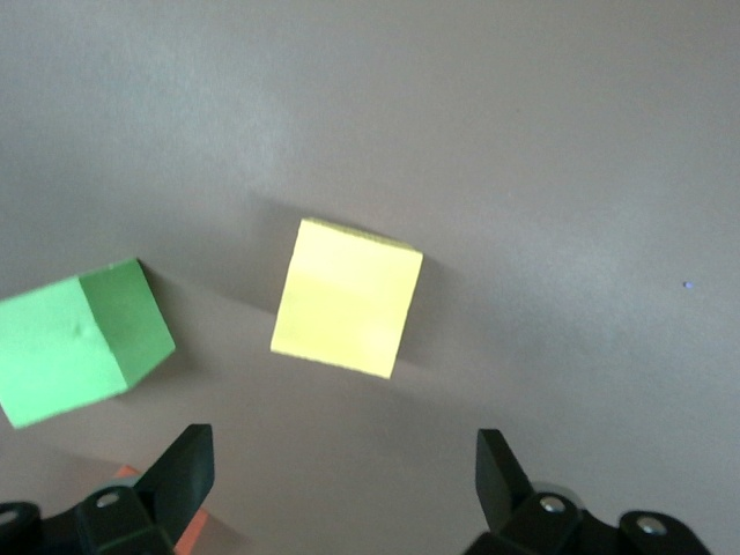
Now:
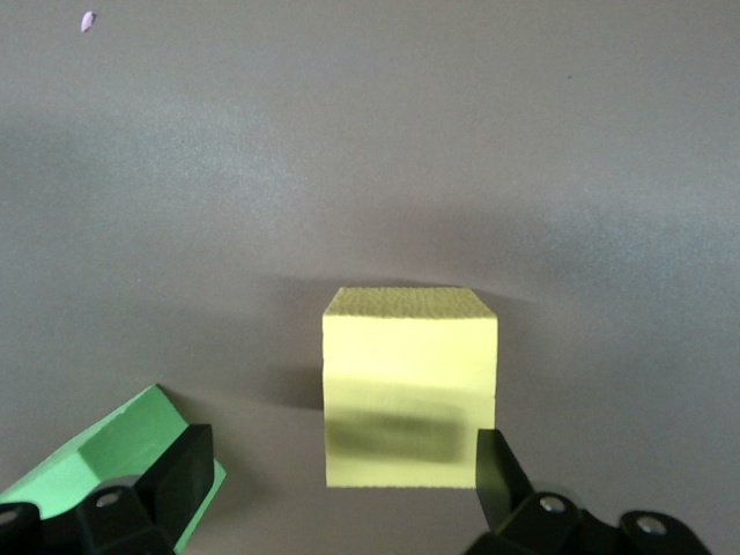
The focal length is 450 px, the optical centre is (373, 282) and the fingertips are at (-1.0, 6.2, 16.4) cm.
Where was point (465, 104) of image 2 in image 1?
[439, 107]
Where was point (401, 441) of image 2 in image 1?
[334, 327]
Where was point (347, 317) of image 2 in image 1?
[319, 226]
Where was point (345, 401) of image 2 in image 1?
[300, 290]
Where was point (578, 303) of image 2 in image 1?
[483, 277]
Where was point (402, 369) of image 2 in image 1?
[348, 275]
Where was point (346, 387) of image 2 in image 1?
[303, 282]
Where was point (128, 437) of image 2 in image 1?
[112, 287]
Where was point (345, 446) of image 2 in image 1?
[293, 322]
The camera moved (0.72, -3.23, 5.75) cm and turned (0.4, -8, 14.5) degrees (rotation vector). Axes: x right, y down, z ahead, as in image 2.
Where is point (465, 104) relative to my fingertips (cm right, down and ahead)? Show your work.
Match in image 1: (439, 107)
Lens distortion: small
With the camera's turn undone = (439, 107) rotated by (-0.4, 8, -14.5) degrees = (457, 87)
Parallax in y = 87 − 104 = -17 px
Pixels from centre = 87 − 282 = -195 px
Depth = (focal length × move down − pixels from centre × move ahead) ÷ parallax = (450 × (-3.23) − (-195) × 5.75) ÷ (-17) = (-1453.5 − (-1121.25)) ÷ (-17) = -332.25 ÷ (-17) = 19.5 cm
Right of the camera = (x − centre x) × depth ÷ focal length = (465 − 373) × 19.5 ÷ 450 = 4.0 cm
Down from the camera = (y − centre y) × depth ÷ focal length = (104 − 282) × 19.5 ÷ 450 = -7.7 cm
From the fingertips = (right, down, depth) − fingertips = (4.0, -7.7, 19.5) − (-1.0, 6.2, 16.4) = (5.0, -13.9, 3.1) cm
Would the fingertips close on that exact spot? no
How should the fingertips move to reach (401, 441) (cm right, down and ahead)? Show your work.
Match in image 1: (334, 327)
Lens distortion: small
With the camera's turn undone = (334, 327) rotated by (-0.4, 8, -14.5) degrees = (409, 331)
Parallax in y = 331 − 441 = -110 px
Pixels from centre = 331 − 282 = 49 px
Depth = (focal length × move down − pixels from centre × move ahead) ÷ parallax = (450 × (-3.23) − 49 × 5.75) ÷ (-110) = (-1453.5 − 281.75) ÷ (-110) = -1735.25 ÷ (-110) = 15.8 cm
Right of the camera = (x − centre x) × depth ÷ focal length = (401 − 373) × 15.8 ÷ 450 = 1.0 cm
Down from the camera = (y − centre y) × depth ÷ focal length = (441 − 282) × 15.8 ÷ 450 = 5.6 cm
From the fingertips = (right, down, depth) − fingertips = (1.0, 5.6, 15.8) − (-1.0, 6.2, 16.4) = (2.0, -0.6, -0.6) cm
Would the fingertips close on that exact spot? maybe
